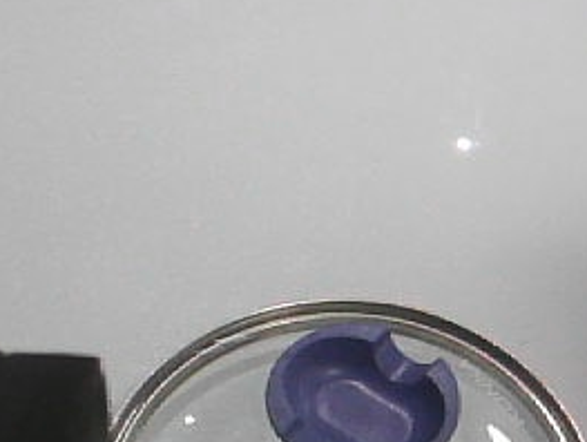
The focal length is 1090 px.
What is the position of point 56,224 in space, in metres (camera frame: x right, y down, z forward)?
(-0.101, 0.001, 0.493)

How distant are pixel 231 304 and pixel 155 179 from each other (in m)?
0.09

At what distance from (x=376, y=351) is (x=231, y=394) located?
0.08 metres

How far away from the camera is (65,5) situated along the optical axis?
631 millimetres

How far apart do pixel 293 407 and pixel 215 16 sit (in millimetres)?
337

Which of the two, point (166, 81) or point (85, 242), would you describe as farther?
point (166, 81)

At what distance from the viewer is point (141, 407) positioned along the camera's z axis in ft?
1.34

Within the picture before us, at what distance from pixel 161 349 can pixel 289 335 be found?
0.161 feet

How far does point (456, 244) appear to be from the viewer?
49.0 centimetres

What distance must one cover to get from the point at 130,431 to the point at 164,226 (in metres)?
0.12

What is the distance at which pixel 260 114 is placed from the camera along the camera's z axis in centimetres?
56.0

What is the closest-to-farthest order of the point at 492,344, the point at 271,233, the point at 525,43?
the point at 492,344 < the point at 271,233 < the point at 525,43

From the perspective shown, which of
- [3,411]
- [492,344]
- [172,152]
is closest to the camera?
[3,411]

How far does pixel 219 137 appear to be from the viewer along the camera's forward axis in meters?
0.54

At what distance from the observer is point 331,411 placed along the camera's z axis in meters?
0.35

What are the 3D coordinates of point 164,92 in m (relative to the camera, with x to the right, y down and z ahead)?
(-0.065, -0.066, 0.572)

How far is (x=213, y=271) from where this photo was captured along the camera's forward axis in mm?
473

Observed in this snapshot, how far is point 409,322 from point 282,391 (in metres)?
0.11

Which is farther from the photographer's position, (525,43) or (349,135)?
(525,43)

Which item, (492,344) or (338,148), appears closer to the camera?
(492,344)

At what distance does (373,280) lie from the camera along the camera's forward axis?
1.549 feet

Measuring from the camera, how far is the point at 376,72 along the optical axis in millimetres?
595

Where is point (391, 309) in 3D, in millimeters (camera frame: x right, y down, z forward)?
(40, 36, 442)
